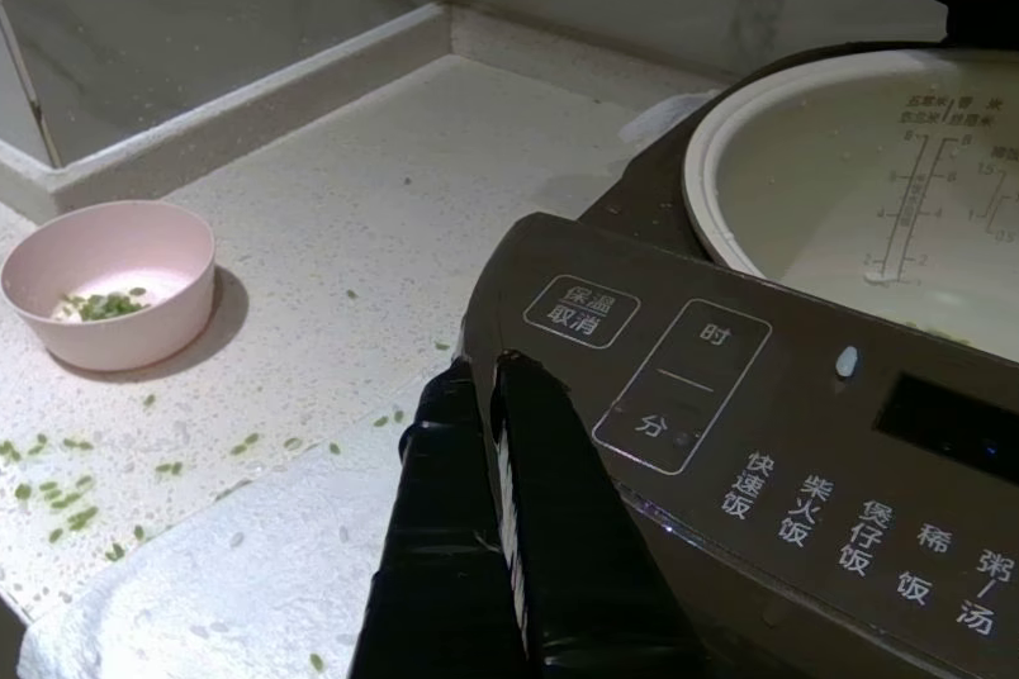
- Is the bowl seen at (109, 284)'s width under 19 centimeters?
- Yes.
